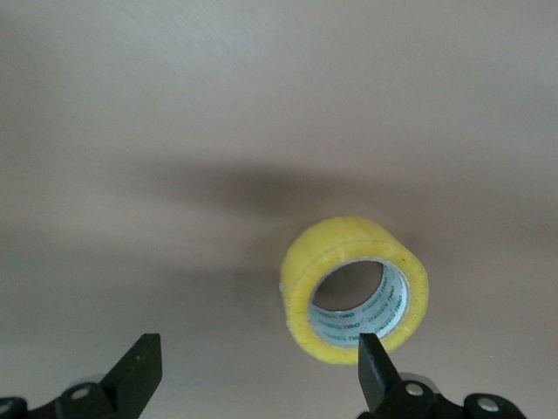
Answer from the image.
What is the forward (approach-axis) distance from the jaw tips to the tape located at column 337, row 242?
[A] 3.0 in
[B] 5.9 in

A

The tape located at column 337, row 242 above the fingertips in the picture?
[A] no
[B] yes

B

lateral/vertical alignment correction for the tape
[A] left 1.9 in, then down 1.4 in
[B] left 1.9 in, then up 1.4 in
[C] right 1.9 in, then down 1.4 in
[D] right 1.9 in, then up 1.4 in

D

